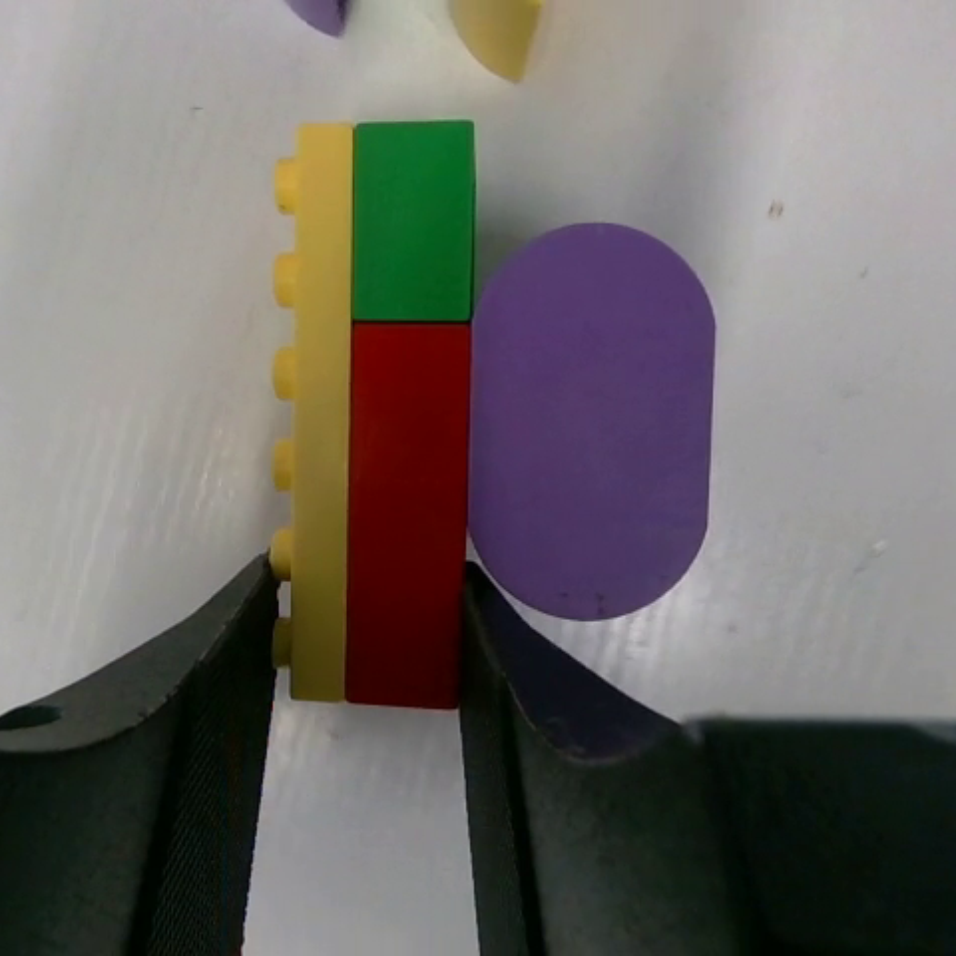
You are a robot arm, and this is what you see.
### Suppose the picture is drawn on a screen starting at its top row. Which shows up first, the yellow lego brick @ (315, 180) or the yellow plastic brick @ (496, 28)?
the yellow plastic brick

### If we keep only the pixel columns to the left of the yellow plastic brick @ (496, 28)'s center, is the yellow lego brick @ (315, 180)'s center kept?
yes

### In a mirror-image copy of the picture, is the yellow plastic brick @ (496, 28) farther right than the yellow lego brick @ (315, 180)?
no

